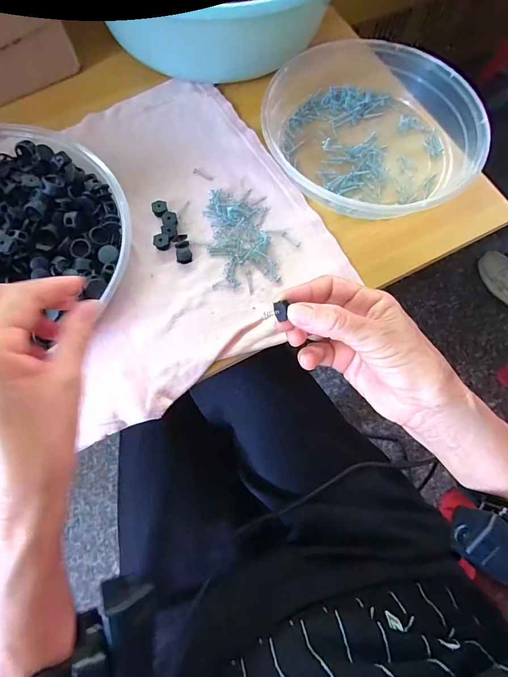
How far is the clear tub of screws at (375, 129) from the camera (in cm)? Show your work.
Opposite edges: (260, 127), (490, 127)
Actual size ≈ 22.6 cm
Size in pixels = 490 - 260 = 230 px
Focal length ≈ 370 px
Distance from the camera = focal length · actual size / size in pixels = 370 · 22.6 / 230 = 36.4 cm
